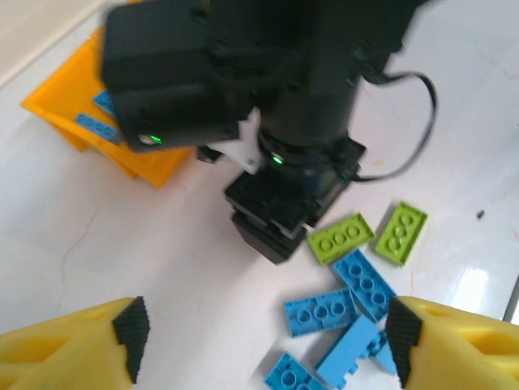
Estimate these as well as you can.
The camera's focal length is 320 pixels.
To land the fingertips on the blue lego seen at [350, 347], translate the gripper 7cm to the right, 16cm down and 12cm forward.
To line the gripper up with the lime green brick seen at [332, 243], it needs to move 7cm to the right.
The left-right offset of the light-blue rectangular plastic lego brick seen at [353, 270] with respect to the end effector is 9cm to the right.
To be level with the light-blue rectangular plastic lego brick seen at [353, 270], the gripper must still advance 18cm.
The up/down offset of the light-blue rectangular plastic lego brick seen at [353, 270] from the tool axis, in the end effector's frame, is 13cm down.
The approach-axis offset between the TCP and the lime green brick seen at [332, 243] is 20cm.
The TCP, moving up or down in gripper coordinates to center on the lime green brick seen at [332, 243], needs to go 11cm down.
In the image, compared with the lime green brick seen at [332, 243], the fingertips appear lower.
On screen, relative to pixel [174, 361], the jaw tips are higher.
